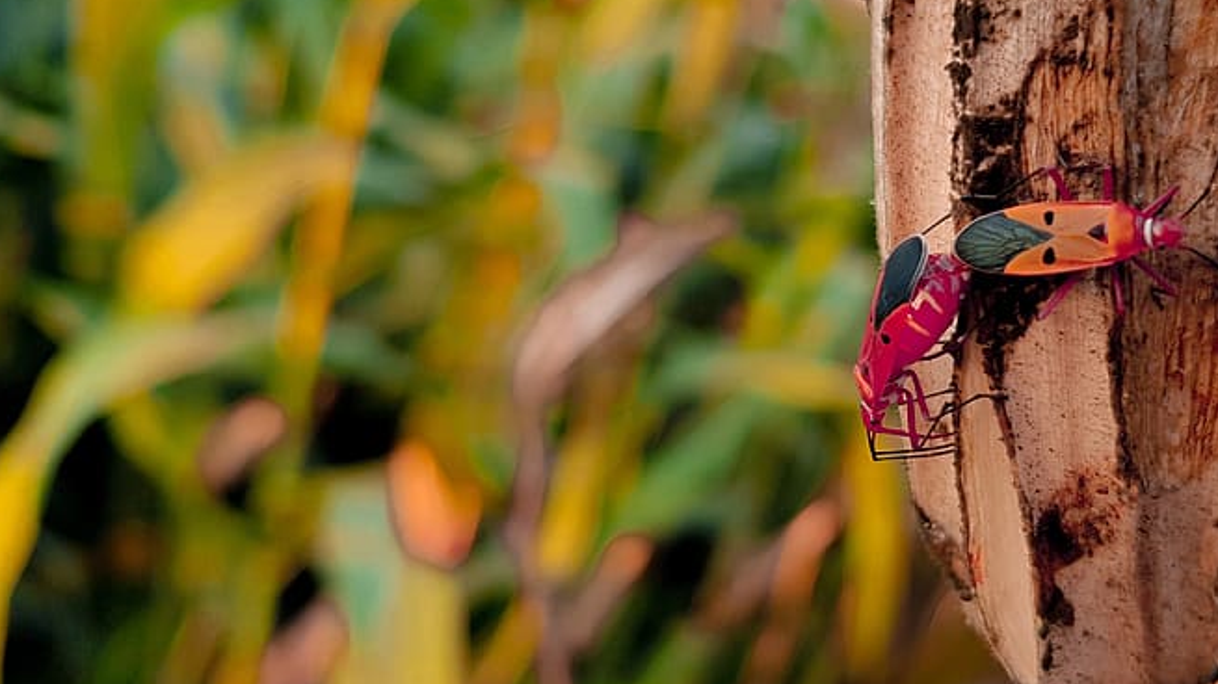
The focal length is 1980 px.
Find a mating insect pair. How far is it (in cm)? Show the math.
Location: (947, 279)
Edges: (861, 387), (1174, 190)
Span in pixels = sqrt((1174 - 861)^2 + (387 - 190)^2) = 370 px
Real span ≈ 2.2 cm
Depth = focal length * real span / span in pixels = 1980 * 2.2 / 370 = 11.8 cm
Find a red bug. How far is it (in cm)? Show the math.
Location: (1072, 238)
Edges: (953, 244), (1213, 261)
Span in pixels = sqrt((1213 - 953)^2 + (261 - 244)^2) = 261 px
Real span ≈ 1.5 cm
Depth = focal length * real span / span in pixels = 1980 * 1.5 / 261 = 11.4 cm
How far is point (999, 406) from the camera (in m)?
0.118
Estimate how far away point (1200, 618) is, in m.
0.120
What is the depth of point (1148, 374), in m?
0.117
